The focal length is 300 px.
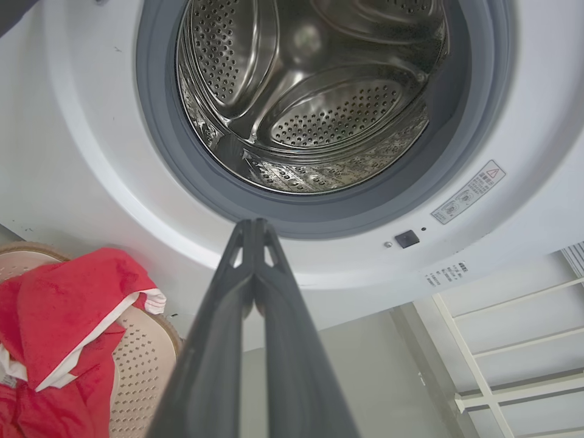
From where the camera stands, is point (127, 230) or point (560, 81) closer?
point (560, 81)

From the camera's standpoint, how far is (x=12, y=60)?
9.86 inches

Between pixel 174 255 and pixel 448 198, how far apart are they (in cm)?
34.9

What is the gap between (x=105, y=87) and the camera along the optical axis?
28.5 cm

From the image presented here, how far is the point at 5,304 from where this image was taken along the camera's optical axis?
33.0 cm

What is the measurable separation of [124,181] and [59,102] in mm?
111

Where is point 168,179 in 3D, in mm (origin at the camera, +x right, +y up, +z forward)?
(-152, 48, 355)

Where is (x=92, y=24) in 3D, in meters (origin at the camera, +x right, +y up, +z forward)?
(-0.183, 0.181, 0.249)

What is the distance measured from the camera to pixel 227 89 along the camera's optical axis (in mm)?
656

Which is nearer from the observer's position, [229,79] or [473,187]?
[473,187]

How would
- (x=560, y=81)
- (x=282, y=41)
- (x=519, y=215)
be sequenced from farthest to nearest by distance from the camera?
(x=282, y=41) > (x=519, y=215) > (x=560, y=81)

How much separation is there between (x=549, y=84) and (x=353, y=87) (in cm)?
42.4

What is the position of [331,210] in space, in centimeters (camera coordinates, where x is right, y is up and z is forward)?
(5.1, 1.1, 40.0)

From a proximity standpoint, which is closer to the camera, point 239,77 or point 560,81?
point 560,81

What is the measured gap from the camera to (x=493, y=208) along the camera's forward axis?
34.5cm

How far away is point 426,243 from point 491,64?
8.23 inches

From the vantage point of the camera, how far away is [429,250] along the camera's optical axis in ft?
1.284

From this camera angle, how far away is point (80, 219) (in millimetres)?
378

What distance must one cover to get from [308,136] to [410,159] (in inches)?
15.37

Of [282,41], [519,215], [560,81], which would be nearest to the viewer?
[560,81]

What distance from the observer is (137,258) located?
1.380 ft

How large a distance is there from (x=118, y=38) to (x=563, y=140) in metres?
0.422

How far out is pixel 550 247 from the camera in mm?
359
